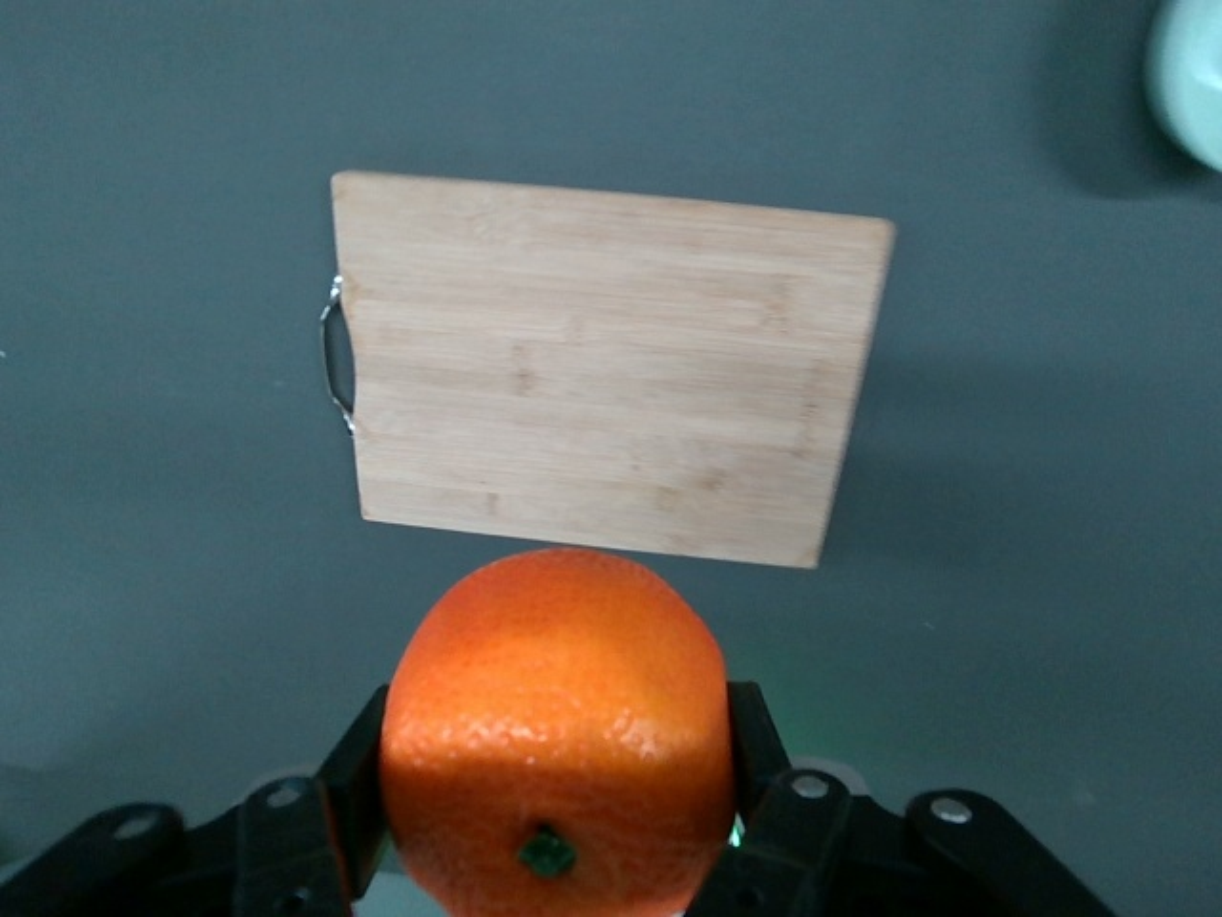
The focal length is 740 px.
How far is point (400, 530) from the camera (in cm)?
55.3
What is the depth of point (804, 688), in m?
0.59
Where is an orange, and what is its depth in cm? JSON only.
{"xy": [558, 772], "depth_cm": 11.6}
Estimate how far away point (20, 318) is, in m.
0.50
